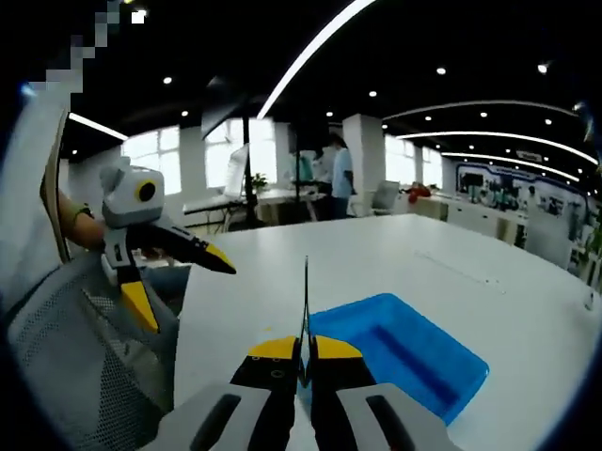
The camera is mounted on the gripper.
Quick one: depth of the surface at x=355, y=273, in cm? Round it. approximately 40 centimeters
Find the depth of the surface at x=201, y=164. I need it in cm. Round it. approximately 357 centimeters
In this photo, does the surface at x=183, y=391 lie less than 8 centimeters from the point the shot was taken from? nope
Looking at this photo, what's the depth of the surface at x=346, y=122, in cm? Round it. approximately 373 centimeters
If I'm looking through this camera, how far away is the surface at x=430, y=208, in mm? approximately 2451 millimeters
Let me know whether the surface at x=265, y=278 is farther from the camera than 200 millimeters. yep
